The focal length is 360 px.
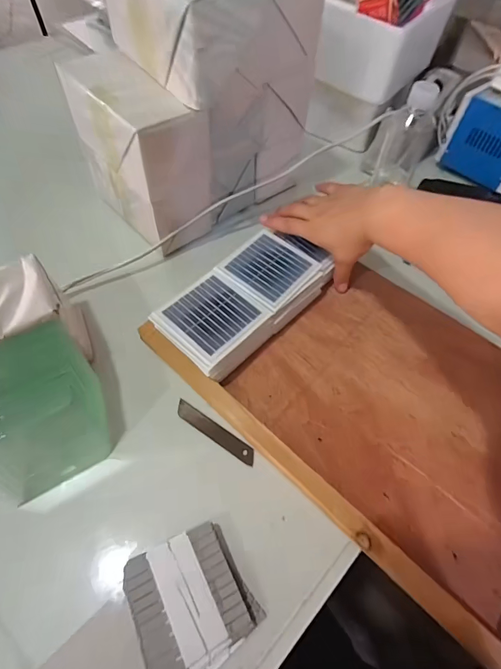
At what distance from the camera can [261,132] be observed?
494mm

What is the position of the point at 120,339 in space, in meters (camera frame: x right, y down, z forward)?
(-0.162, 0.006, 0.450)

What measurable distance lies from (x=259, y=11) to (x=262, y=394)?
0.392 m

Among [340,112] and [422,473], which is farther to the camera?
[340,112]

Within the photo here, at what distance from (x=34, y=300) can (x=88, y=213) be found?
67.2 cm

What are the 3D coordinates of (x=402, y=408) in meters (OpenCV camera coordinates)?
(0.170, 0.082, 0.407)

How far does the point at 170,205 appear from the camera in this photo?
0.465m

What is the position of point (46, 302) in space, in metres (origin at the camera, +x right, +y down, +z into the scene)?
(-0.198, -0.031, 0.353)

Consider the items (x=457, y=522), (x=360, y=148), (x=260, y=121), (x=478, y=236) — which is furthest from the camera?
(x=360, y=148)

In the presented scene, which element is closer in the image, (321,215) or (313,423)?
(313,423)

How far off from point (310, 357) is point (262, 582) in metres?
0.232

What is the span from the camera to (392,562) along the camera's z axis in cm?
31.4

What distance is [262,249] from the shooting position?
1.510ft

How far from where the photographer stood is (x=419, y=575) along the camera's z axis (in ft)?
1.010

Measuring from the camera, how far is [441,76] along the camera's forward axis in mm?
621

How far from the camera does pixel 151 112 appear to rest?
389 mm

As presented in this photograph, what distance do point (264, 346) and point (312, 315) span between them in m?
0.079

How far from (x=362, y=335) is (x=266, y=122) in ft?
1.016

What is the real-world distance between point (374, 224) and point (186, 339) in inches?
8.83

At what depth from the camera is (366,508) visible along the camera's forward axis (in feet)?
1.160

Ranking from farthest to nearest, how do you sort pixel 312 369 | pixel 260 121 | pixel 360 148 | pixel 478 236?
pixel 360 148 > pixel 260 121 > pixel 312 369 > pixel 478 236

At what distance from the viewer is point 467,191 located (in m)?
0.607

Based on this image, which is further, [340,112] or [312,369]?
[340,112]
